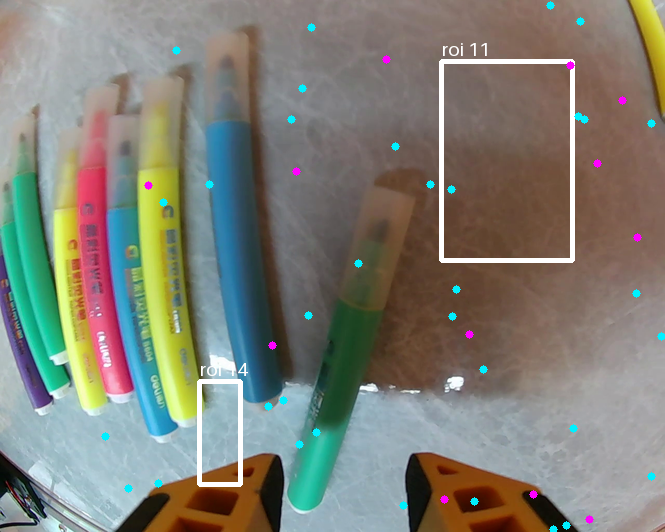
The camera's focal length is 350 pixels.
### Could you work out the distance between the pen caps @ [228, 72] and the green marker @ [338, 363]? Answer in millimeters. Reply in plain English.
It's about 109 mm.

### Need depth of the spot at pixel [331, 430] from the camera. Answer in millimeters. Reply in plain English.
115 mm.

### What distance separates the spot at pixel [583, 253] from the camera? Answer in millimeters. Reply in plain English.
It's about 106 mm away.

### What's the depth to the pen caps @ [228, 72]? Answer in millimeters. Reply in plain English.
The depth is 103 mm.

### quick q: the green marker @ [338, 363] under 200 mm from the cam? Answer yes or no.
Yes.

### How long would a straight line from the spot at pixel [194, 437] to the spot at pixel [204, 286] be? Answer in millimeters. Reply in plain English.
Somewhere around 72 mm.

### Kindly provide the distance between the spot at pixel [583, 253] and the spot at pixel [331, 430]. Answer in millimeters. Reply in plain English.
Straight line: 115 mm.

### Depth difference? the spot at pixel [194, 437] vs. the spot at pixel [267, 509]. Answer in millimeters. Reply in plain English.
Around 66 mm deeper.

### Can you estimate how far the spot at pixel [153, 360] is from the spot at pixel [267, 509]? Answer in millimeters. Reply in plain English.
I'd say 76 mm.

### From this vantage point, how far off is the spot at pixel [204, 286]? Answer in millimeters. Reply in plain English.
Around 121 mm.

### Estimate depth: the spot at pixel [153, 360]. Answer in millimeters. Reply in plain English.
It's 118 mm away.

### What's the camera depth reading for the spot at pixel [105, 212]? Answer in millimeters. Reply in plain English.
109 mm or so.

